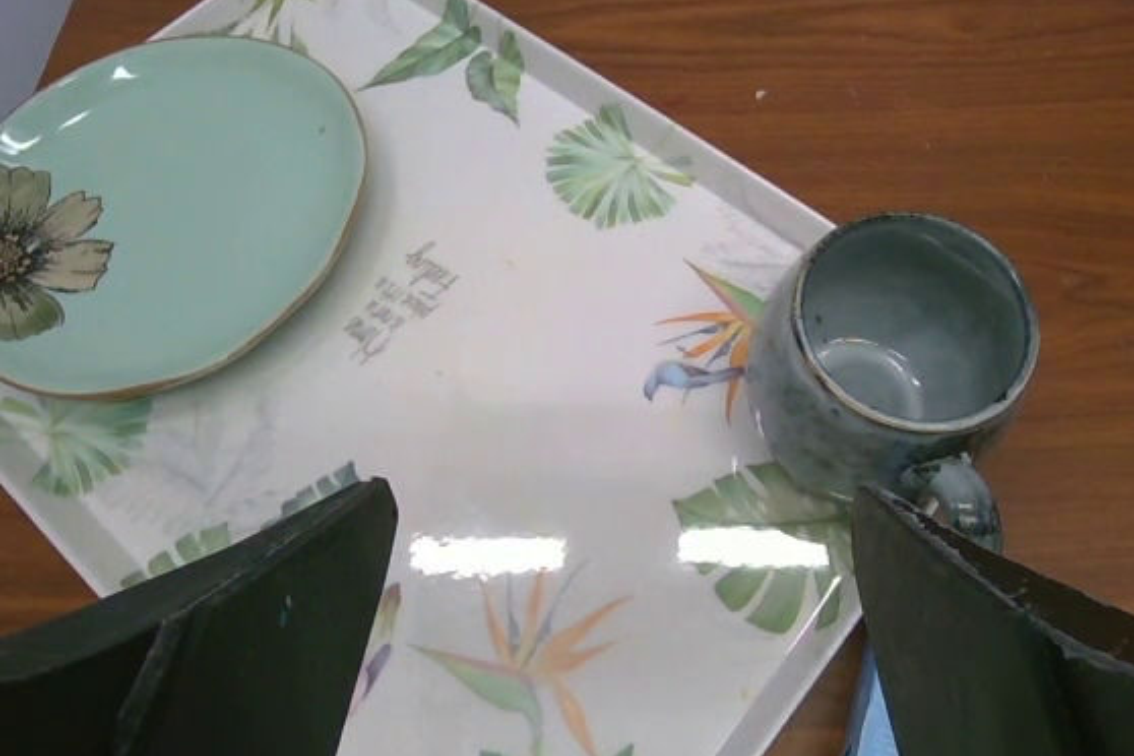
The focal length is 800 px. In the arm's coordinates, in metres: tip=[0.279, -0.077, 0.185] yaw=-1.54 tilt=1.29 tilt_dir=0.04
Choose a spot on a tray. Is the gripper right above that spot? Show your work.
Tray: pixel (620, 600)
Where the gripper would land: (656, 630)
Error right in the image ≈ -0.014 m
Error up in the image ≈ 0.011 m
Image right, in the arm's axes = (cos(yaw), sin(yaw)) = (cos(-1.54), sin(-1.54)) = (0.031, -1.000)
Image up, in the arm's axes = (-sin(yaw), cos(yaw)) = (1.000, 0.031)
Move = error right · image right + error up · image up = -0.014 · (0.031, -1.000) + 0.011 · (1.000, 0.031) = (0.011, 0.014) m
Target = tip + move = (0.279, -0.077) + (0.011, 0.014) = (0.290, -0.063) m
Length of the move = √(0.011² + 0.014²) = 0.018 m
Lined up (within 0.02 m)? 0.018 < 0.02, so yes
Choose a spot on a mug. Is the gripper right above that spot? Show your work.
Mug: pixel (897, 338)
Where the gripper would land: (656, 630)
Error right in the image ≈ 0.099 m
Error up in the image ≈ 0.111 m
Image right, in the arm's axes = (cos(yaw), sin(yaw)) = (cos(-1.54), sin(-1.54)) = (0.031, -1.000)
Image up, in the arm's axes = (-sin(yaw), cos(yaw)) = (1.000, 0.031)
Move = error right · image right + error up · image up = 0.099 · (0.031, -1.000) + 0.111 · (1.000, 0.031) = (0.114, -0.096) m
Target = tip + move = (0.279, -0.077) + (0.114, -0.096) = (0.393, -0.173) m
Length of the move = √(0.114² + (-0.096)²) = 0.149 m
Lined up (within 0.02 m)? 0.149 ≥ 0.02, so no
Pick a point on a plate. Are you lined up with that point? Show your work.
Plate: pixel (183, 175)
Where the gripper would land: (656, 630)
Error right in the image ≈ -0.227 m
Error up in the image ≈ 0.210 m
Image right, in the arm's axes = (cos(yaw), sin(yaw)) = (cos(-1.54), sin(-1.54)) = (0.031, -1.000)
Image up, in the arm's axes = (-sin(yaw), cos(yaw)) = (1.000, 0.031)
Move = error right · image right + error up · image up = -0.227 · (0.031, -1.000) + 0.210 · (1.000, 0.031) = (0.203, 0.234) m
Target = tip + move = (0.279, -0.077) + (0.203, 0.234) = (0.482, 0.157) m
Length of the move = √(0.203² + 0.234²) = 0.310 m
Lined up (within 0.02 m)? 0.310 ≥ 0.02, so no
